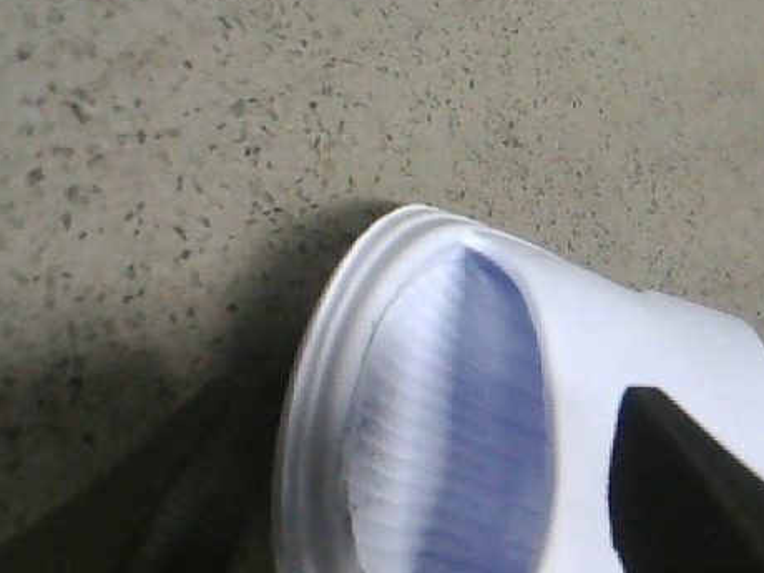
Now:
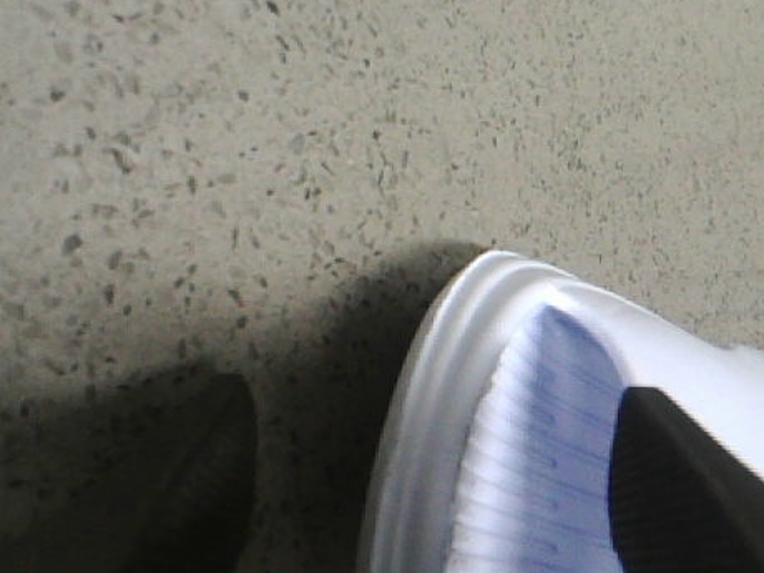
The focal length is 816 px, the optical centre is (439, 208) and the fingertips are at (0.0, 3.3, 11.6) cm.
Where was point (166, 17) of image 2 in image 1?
out of view
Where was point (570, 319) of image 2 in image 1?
[478, 252]
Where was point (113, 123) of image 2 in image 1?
[72, 81]
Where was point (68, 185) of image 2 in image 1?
[32, 128]
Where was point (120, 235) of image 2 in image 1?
[76, 172]
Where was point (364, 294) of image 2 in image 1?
[301, 240]
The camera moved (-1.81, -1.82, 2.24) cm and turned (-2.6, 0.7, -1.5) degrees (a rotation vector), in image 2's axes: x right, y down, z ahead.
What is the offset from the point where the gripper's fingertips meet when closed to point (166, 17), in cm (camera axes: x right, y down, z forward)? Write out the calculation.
Match in image 1: out of view, so can't triangulate
Depth ~ 13.2 cm
Right of the camera = (x - centre x) * depth / focal length = (166 - 439) * 13.2 / 816 = -4.4 cm
Down from the camera = (y - centre y) * depth / focal length = (17 - 208) * 13.2 / 816 = -3.1 cm
Offset = (right, down, depth) - fingertips = (-4.4, -3.1, 13.2) - (0.0, 3.3, 11.6) = (-4.4, -6.4, 1.6) cm
Between the fingers? no
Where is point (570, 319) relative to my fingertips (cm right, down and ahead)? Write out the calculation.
Match in image 1: (478, 252)
Lens distortion: small
Corrected for the turn = (478, 252) rotated by (2.6, -0.7, 1.5) degrees = (467, 216)
Parallax in x = 467 - 570 = -103 px
Pixels from centre = 467 - 439 = 28 px
Depth = (focal length * move right - pixels from centre * move ahead) / parallax = (816 * (-1.81) - 28 * 2.24) / (-103) = (-1476.96 - 62.72) / (-103) = -1539.68 / (-103) = 14.9 cm
Right of the camera = (x - centre x) * depth / focal length = (570 - 439) * 14.9 / 816 = 2.4 cm
Down from the camera = (y - centre y) * depth / focal length = (319 - 208) * 14.9 / 816 = 2.0 cm
Offset = (right, down, depth) - fingertips = (2.4, 2.0, 14.9) - (0.0, 3.3, 11.6) = (2.4, -1.3, 3.3) cm
Between the fingers? no
